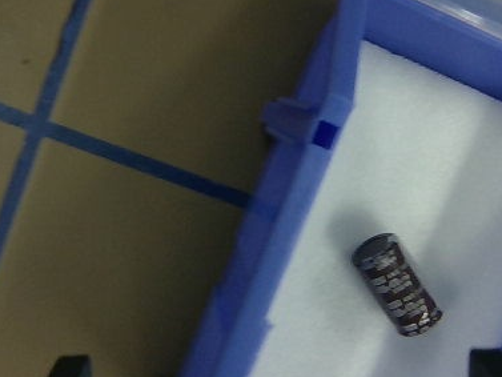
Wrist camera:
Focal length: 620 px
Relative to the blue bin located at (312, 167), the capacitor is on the right in the image.
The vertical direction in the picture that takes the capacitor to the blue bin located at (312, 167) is up.
